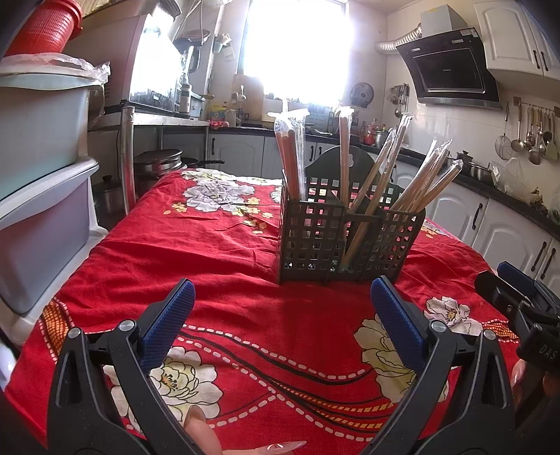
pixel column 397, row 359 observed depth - 0.149m
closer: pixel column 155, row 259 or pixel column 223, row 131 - Pixel column 155, row 259
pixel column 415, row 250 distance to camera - 0.313m
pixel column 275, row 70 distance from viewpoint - 1.832m
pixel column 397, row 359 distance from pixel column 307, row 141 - 1.626m
